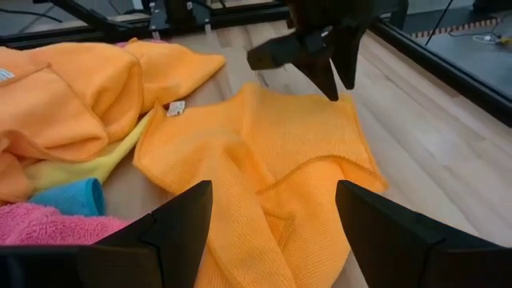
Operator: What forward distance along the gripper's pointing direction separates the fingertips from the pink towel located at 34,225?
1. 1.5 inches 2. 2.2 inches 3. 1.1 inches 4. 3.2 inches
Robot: 2. 2.2 inches
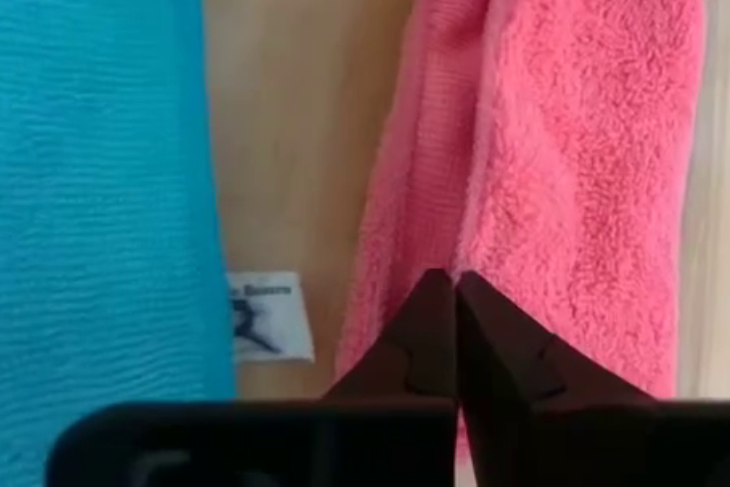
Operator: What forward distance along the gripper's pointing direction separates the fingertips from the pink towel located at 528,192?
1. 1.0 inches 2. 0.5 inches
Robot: 1. 1.0 inches
